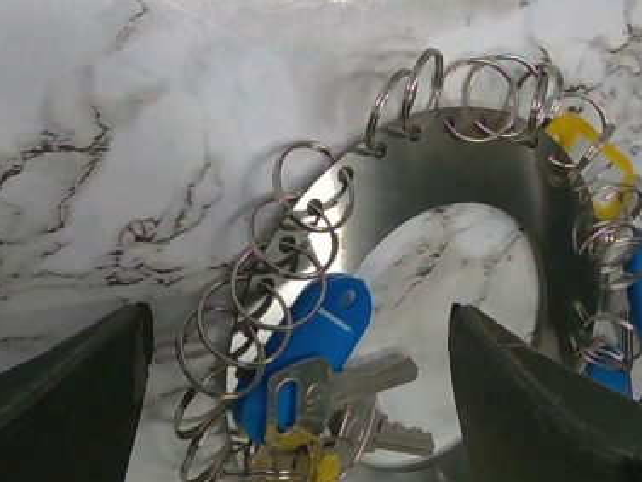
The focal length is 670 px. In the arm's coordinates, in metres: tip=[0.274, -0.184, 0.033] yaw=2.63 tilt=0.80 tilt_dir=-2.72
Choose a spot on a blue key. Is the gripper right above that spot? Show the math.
Blue key: pixel (338, 326)
Spot straight below the gripper: (258, 295)
Offset right in the picture ≈ 0.021 m
Offset up in the picture ≈ -0.011 m
Picture right, in the arm's axes = (cos(yaw), sin(yaw)) = (cos(2.63), sin(2.63)) = (-0.872, 0.490)
Picture up, in the arm's axes = (-sin(yaw), cos(yaw)) = (-0.490, -0.872)
Move = offset right * picture right + offset up * picture up = 0.021 * (-0.872, 0.490) + (-0.011) * (-0.490, -0.872) = (-0.013, 0.020) m
Target = tip + move = (0.274, -0.184) + (-0.013, 0.020) = (0.261, -0.164) m
Distance to move = sqrt((-0.013)^2 + 0.020^2) = 0.024 m
Lined up (within 0.02 m)? 0.024 >= 0.02, so no
